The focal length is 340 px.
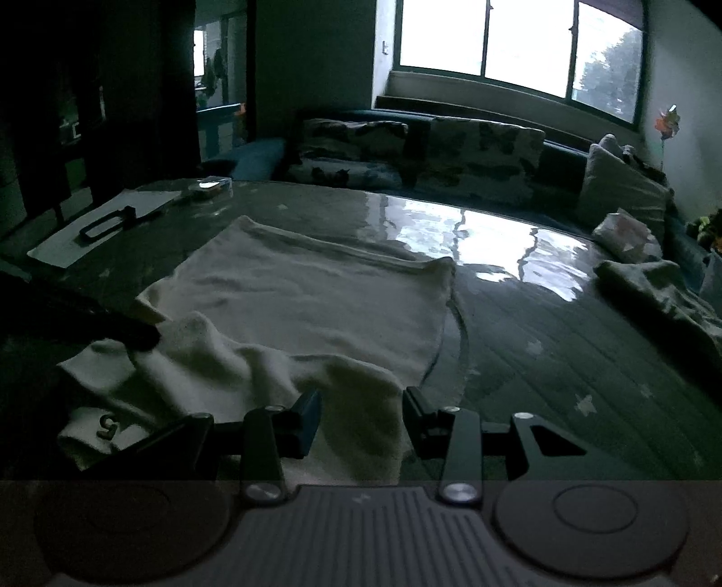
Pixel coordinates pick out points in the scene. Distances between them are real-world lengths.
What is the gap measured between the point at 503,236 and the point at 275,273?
0.33m

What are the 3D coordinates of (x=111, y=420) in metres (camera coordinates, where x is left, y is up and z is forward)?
(0.168, -0.071, 0.169)

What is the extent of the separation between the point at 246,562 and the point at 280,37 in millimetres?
2331

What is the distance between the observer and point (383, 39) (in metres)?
1.61

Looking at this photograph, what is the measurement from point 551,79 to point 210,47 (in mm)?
3609

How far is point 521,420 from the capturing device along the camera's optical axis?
0.269ft

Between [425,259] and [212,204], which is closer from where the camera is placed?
[425,259]

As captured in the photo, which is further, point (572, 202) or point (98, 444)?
point (572, 202)

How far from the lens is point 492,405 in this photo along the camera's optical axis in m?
0.22

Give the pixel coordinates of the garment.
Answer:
(307, 315)

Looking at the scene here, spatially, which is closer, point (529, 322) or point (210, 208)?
point (529, 322)

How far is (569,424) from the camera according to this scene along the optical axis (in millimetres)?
205

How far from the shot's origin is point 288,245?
0.39 meters

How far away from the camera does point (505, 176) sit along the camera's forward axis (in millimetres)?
1475

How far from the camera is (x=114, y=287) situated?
31.3 cm

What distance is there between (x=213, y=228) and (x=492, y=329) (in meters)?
0.38

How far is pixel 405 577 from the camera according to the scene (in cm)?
3.5

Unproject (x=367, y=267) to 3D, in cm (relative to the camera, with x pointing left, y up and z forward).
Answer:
(-0.5, 4.9, 35.8)
